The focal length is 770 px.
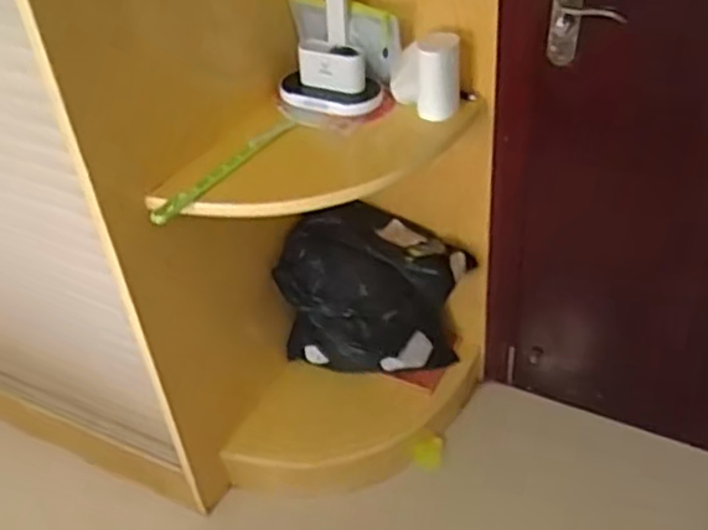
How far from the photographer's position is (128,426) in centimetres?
189.3

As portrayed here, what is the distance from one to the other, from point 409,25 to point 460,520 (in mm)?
1046

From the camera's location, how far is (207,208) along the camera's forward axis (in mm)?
1213

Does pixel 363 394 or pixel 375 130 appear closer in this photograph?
pixel 375 130

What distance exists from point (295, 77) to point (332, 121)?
12.2 centimetres

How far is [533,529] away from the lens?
5.289 feet

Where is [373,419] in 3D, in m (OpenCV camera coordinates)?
(0.045, 0.347, 1.729)

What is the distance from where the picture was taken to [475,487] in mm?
1688

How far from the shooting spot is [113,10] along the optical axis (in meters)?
1.391

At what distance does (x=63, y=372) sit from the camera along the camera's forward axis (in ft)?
6.419

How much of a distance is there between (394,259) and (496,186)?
0.828 ft

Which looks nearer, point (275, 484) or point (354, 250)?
point (354, 250)

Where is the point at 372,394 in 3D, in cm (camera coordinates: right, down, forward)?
(4.2, 29.2, 173.2)

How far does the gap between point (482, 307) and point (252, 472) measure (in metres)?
0.624

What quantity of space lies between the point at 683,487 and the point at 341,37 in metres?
1.061

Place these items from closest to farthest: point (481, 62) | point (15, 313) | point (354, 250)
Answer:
point (481, 62), point (354, 250), point (15, 313)

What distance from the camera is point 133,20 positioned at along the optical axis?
140.7 cm

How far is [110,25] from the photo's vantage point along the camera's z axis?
1.401m

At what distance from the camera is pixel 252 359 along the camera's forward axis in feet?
5.583

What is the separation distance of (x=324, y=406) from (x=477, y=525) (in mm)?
423

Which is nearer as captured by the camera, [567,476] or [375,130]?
[375,130]

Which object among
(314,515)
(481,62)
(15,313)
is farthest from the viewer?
(15,313)

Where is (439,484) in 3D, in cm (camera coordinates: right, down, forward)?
(19.2, 49.2, 171.3)
